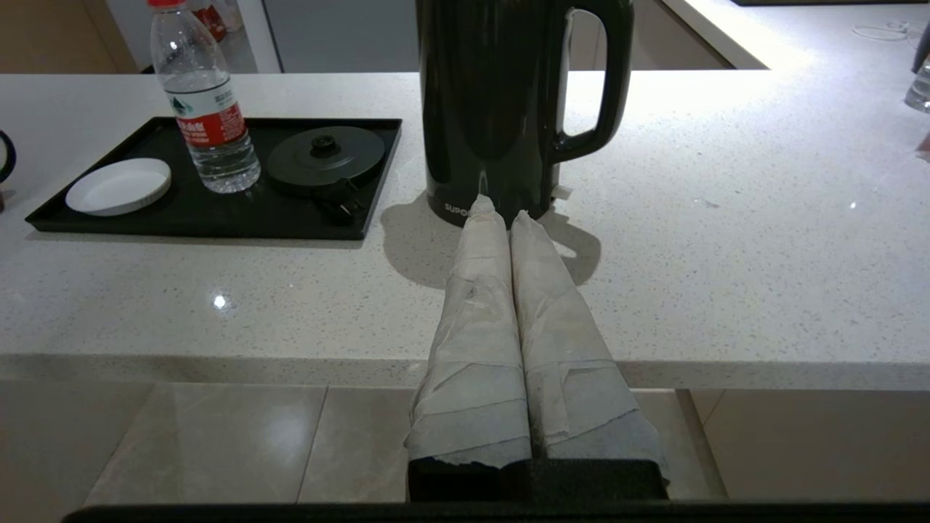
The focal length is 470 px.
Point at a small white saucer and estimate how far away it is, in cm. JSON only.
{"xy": [127, 184], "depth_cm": 52.8}
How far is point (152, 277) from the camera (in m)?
0.427
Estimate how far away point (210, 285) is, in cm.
41.9
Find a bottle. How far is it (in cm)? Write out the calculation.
Location: (189, 62)
Edge pixels: (171, 105), (230, 80)
Size in pixels = sqrt((230 - 171)**2 + (105 - 80)**2) = 64 px
Real size ~ 6.0 cm
Depth = focal length * real size / size in pixels = 470 * 6.0 / 64 = 44.1 cm
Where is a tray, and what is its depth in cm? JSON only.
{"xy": [256, 213], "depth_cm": 49.3}
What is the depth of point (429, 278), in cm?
41.8
